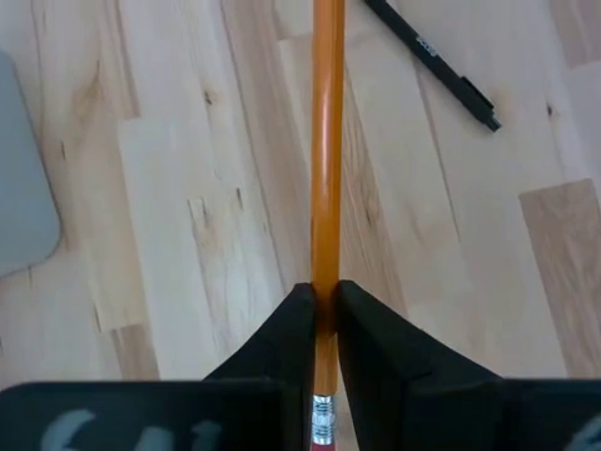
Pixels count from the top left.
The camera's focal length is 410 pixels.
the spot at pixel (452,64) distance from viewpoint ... 28 centimetres
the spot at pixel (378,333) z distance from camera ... 7 centimetres
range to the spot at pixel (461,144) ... 27 centimetres
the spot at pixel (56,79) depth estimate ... 30 centimetres
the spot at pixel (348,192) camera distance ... 28 centimetres
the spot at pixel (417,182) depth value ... 27 centimetres
